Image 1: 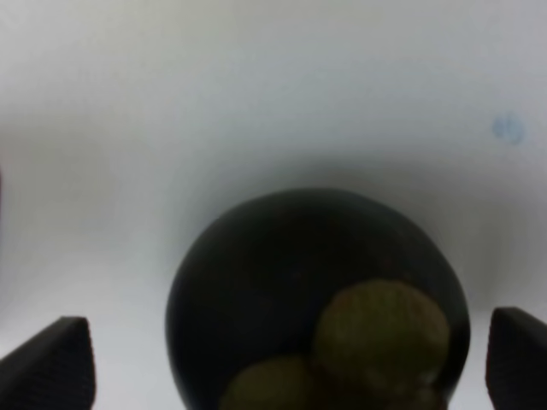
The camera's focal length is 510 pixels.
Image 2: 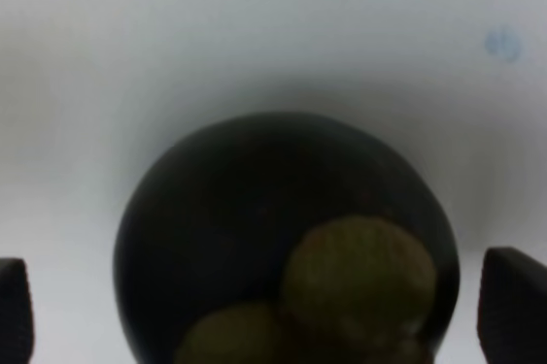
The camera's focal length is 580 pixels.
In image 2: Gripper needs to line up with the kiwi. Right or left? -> right
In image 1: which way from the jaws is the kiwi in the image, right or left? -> right
